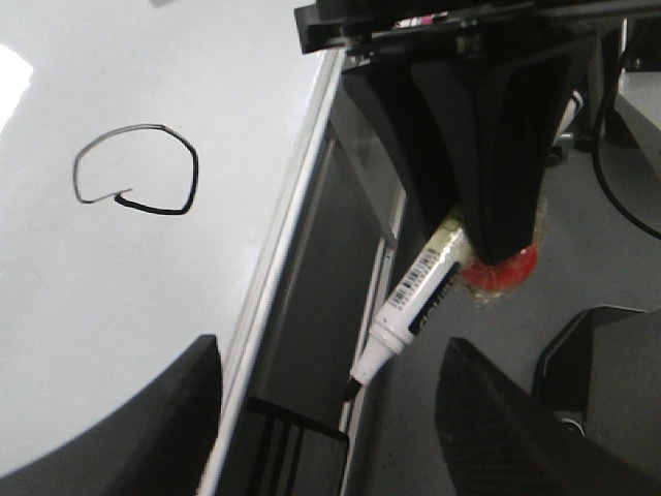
[request] If we only count the gripper's forward direction, how far is the marker located at (x=426, y=284) from the fingertips in centimetres?
[reply] Still 5.2 cm.
[request] distance gripper fingertips→the whiteboard located at (x=111, y=286) in centimetres?
[reply] 25.8 cm.
[request] If the jaws kept going straight ahead, would they pass within 1.7 cm of the marker located at (x=426, y=284)?
[reply] No
